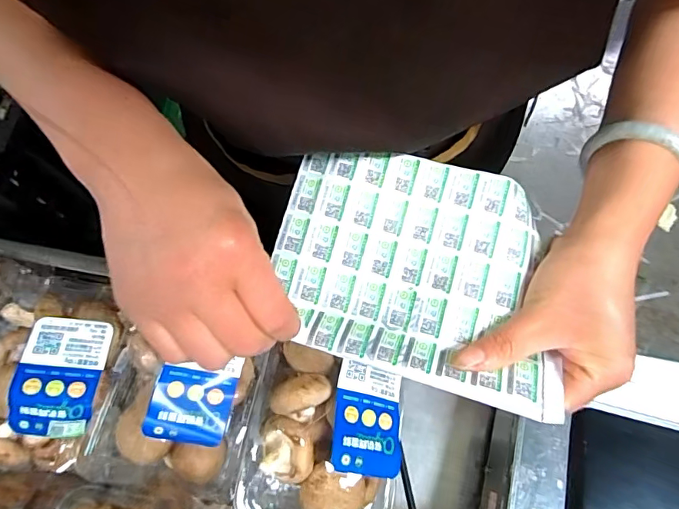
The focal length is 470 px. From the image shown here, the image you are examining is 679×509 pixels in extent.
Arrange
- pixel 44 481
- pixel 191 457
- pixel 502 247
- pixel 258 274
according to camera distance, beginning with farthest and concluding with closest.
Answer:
pixel 44 481 > pixel 191 457 > pixel 502 247 > pixel 258 274

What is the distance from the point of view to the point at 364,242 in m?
0.307

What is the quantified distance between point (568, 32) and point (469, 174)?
102 millimetres

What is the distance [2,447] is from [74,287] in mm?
168

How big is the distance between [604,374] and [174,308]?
9.02 inches

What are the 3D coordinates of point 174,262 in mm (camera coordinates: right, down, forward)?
(-77, 4, 228)

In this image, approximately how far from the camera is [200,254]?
0.738 ft

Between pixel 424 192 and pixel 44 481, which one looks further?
pixel 44 481

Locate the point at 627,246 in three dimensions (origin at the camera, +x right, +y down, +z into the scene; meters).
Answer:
(0.167, -0.005, 0.261)

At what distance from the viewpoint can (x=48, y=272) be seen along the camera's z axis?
528mm

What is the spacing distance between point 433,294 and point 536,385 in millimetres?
79

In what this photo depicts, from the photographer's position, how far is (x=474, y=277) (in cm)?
28.6

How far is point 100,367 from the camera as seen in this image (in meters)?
0.413

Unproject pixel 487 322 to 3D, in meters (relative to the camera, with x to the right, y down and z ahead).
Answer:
(0.091, 0.042, 0.282)

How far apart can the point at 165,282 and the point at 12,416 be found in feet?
0.873

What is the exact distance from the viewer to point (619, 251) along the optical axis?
0.258 metres

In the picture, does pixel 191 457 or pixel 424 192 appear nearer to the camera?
pixel 424 192

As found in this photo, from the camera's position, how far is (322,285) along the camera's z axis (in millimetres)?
308

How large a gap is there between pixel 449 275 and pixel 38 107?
253 millimetres

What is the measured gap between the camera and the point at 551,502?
0.354 meters

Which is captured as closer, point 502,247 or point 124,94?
point 124,94

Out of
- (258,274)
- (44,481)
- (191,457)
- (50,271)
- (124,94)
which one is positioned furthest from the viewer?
(50,271)

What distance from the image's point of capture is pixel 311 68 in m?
0.252
